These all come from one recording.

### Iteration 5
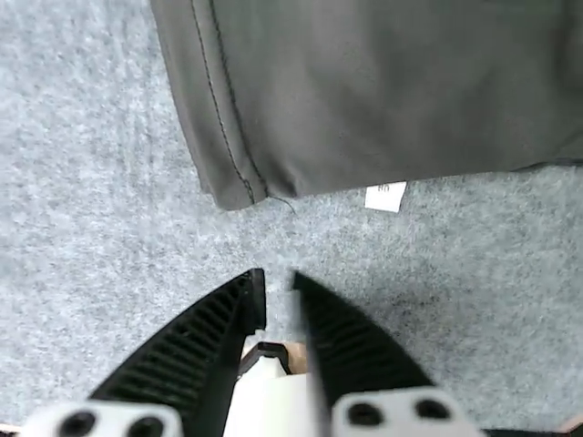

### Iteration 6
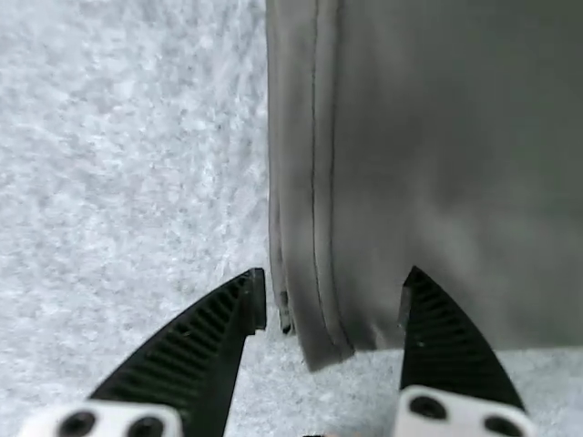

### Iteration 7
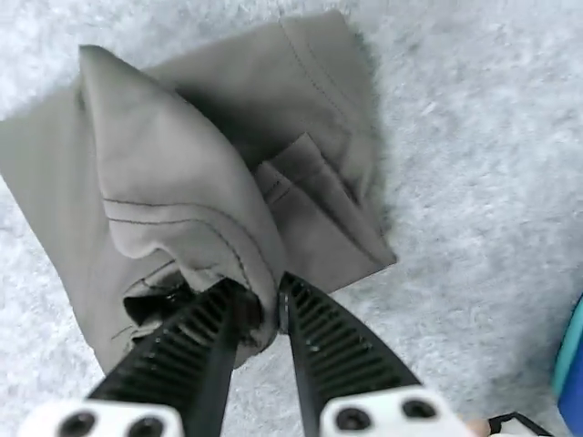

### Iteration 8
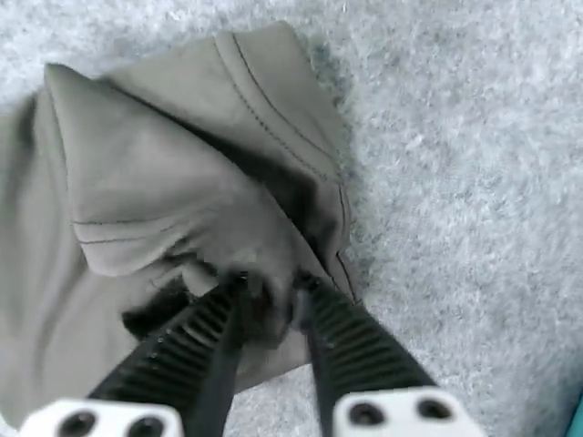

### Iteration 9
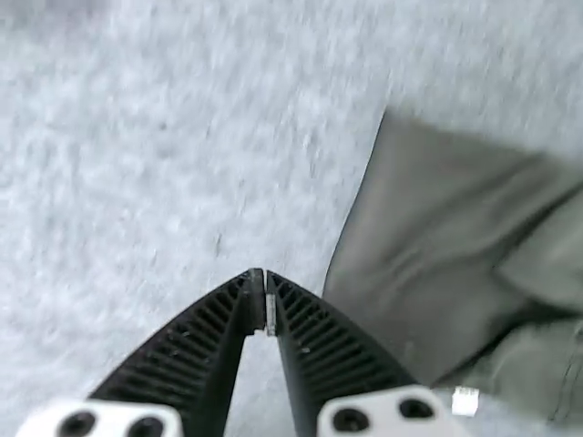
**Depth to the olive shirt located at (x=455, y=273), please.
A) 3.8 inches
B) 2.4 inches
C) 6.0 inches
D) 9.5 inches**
D

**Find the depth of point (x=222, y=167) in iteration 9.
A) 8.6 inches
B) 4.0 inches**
A

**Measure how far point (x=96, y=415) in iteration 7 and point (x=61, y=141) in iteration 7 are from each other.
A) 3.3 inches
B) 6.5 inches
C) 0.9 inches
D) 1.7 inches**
B

